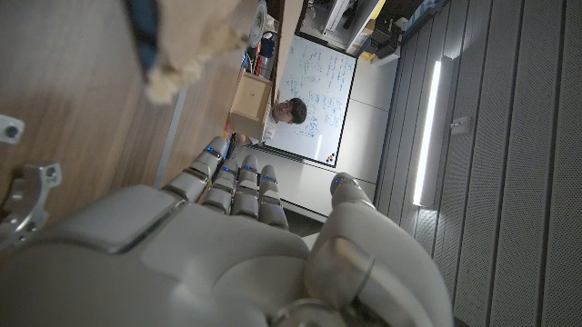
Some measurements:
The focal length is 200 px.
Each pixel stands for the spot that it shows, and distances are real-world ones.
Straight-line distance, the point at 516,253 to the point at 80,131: 1.76 m.
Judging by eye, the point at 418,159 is 1.77 m from the camera.
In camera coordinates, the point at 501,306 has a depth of 1.11 m.
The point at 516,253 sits 1.11 m from the camera.
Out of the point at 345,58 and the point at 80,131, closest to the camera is the point at 80,131.
